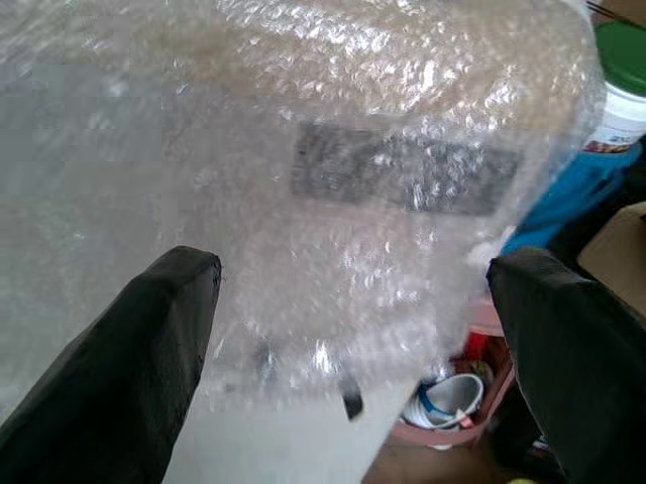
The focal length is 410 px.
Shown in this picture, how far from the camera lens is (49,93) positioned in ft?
0.672

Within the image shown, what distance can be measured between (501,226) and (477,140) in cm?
6.3

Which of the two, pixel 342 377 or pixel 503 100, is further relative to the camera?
pixel 342 377

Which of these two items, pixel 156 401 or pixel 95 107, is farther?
pixel 95 107

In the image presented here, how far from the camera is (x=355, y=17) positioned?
0.668 feet

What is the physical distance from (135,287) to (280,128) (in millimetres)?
164

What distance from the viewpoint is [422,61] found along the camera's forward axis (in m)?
0.211

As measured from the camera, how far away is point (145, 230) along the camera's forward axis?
0.804 feet

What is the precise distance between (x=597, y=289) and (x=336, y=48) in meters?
0.175

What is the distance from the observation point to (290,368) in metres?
0.303

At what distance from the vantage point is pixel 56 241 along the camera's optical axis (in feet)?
0.801

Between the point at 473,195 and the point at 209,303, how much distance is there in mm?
197

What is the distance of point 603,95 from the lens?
8.97 inches

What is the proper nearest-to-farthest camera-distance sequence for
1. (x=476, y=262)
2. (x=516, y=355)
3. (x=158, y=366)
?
(x=158, y=366) → (x=516, y=355) → (x=476, y=262)

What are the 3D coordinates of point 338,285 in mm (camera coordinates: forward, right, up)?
(276, 10, -33)

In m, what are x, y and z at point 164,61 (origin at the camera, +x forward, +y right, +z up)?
(0.201, -0.079, 0.087)

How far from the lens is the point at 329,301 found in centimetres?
28.0

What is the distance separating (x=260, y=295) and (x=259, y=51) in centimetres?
15.0

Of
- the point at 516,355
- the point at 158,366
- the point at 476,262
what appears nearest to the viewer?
the point at 158,366

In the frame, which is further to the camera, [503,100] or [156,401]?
[503,100]

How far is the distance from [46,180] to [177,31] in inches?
4.38

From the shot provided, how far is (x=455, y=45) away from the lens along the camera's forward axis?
0.694ft

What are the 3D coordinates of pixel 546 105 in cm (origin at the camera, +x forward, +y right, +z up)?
(22.2, 12.2, 7.2)
